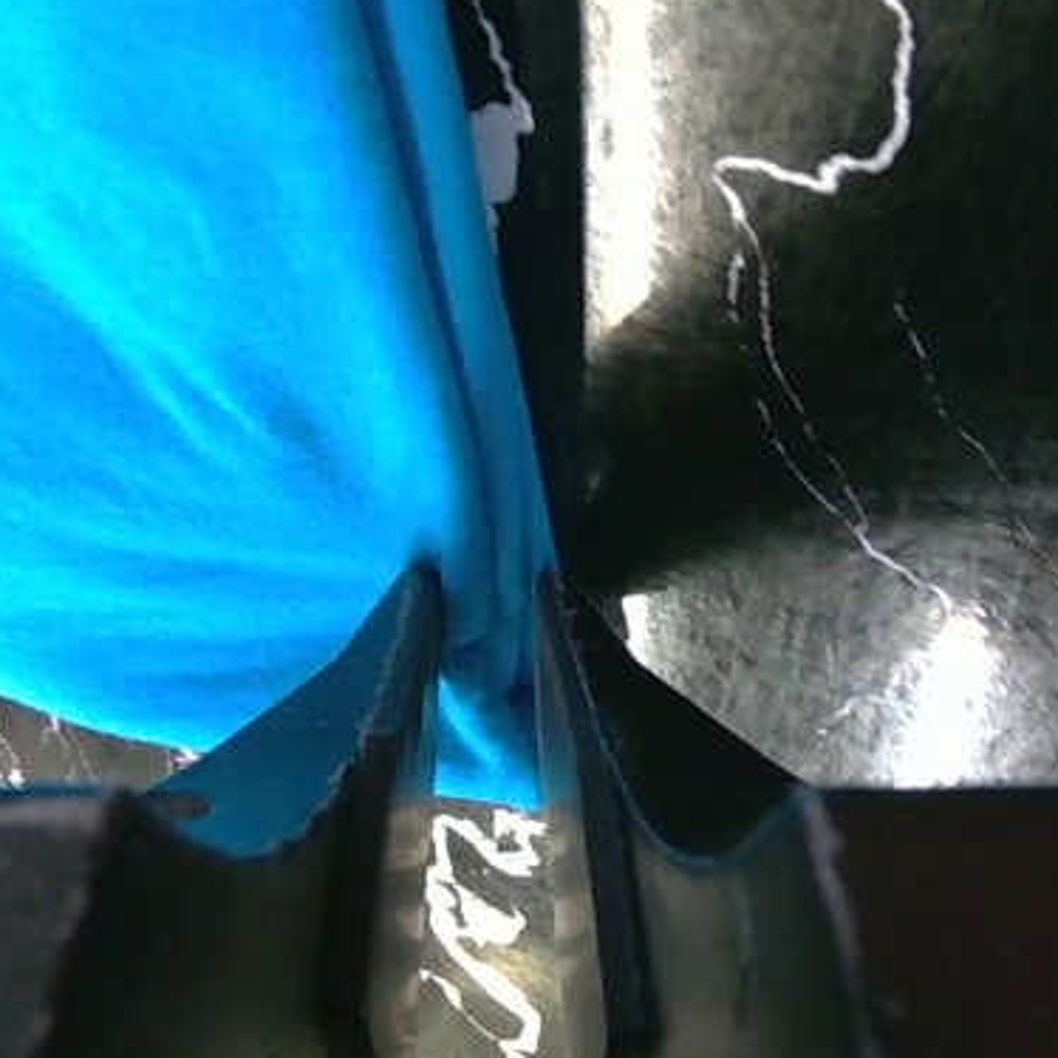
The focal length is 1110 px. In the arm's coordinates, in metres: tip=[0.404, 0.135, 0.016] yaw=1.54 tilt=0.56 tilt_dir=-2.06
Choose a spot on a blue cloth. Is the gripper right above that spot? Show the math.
Blue cloth: at (43, 321)
Where the gripper would land: (484, 592)
Gap right in the image ≈ -0.065 m
Gap up in the image ≈ 0.028 m
Image right, in the arm's axes = (cos(yaw), sin(yaw)) = (cos(1.54), sin(1.54)) = (0.031, 1.000)
Image up, in the arm's axes = (-sin(yaw), cos(yaw)) = (-1.000, 0.031)
Move = gap right * image right + gap up * image up = -0.065 * (0.031, 1.000) + 0.028 * (-1.000, 0.031) = (-0.030, -0.064) m
Target = tip + move = (0.404, 0.135) + (-0.030, -0.064) = (0.374, 0.071) m
Distance to move = sqrt((-0.030)^2 + (-0.064)^2) = 0.071 m
Lined up (within 0.02 m)? 0.071 >= 0.02, so no
